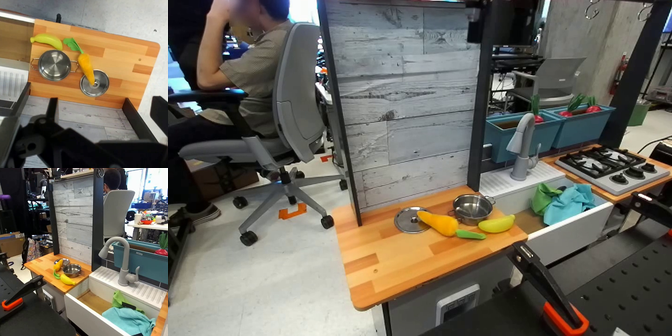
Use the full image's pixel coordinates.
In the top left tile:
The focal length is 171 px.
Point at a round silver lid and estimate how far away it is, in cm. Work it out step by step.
Pixel: (101, 82)
Opposite edges: (81, 90), (108, 77)
Apparent span = √((108 - 81)² + (90 - 77)²) = 30 px
Real span ≈ 10.2 cm
Depth = focal length × real span / apparent span = 171 × 10.2 / 30 = 58.1 cm
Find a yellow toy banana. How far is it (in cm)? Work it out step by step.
Pixel: (48, 40)
Opposite edges: (33, 36), (62, 44)
Apparent span = √((62 - 33)² + (44 - 36)²) = 30 px
Real span ≈ 9.0 cm
Depth = focal length × real span / apparent span = 171 × 9.0 / 30 = 51.3 cm
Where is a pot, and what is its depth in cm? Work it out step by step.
Pixel: (55, 65)
Opposite edges: (45, 78), (63, 52)
Apparent span = √((63 - 45)² + (78 - 52)²) = 32 px
Real span ≈ 10.1 cm
Depth = focal length × real span / apparent span = 171 × 10.1 / 32 = 54.0 cm
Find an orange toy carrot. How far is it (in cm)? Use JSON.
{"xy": [86, 66], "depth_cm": 53.0}
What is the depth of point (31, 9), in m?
1.05
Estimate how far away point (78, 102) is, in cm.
61.4
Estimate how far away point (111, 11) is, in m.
1.07
